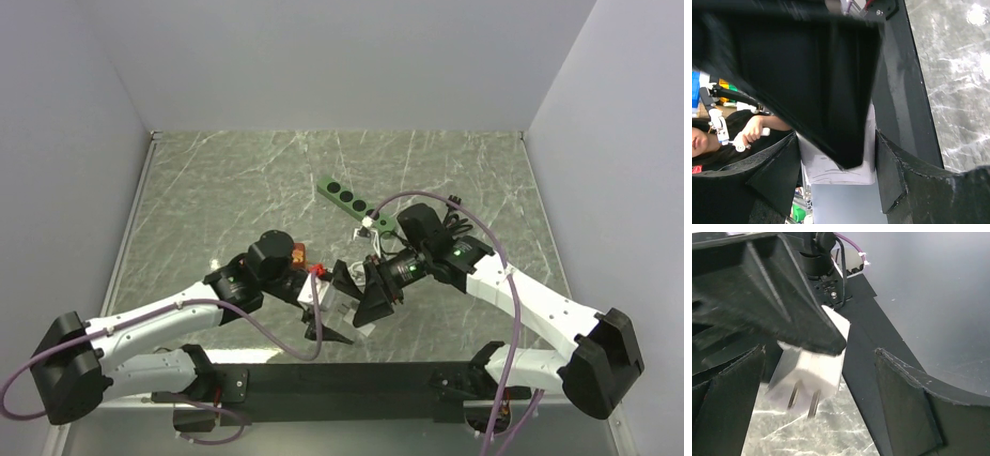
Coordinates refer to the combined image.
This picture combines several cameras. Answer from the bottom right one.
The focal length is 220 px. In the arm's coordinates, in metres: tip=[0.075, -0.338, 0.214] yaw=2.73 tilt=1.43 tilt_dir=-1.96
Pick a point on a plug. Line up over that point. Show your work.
Plug: at (810, 369)
Where the gripper would land: (819, 352)
Error right in the image ≈ 0.001 m
Error up in the image ≈ -0.022 m
Image right, in the arm's axes = (cos(yaw), sin(yaw)) = (cos(2.73), sin(2.73)) = (-0.916, 0.400)
Image up, in the arm's axes = (-sin(yaw), cos(yaw)) = (-0.400, -0.916)
Move = error right × image right + error up × image up = 0.001 × (-0.916, 0.400) + (-0.022) × (-0.400, -0.916) = (0.008, 0.021) m
New position = tip + move = (0.075, -0.338) + (0.008, 0.021) = (0.083, -0.317) m
Distance to move = √(0.008² + 0.021²) = 0.022 m
Lined up already (within 0.02 m)? 0.022 ≥ 0.02, so no
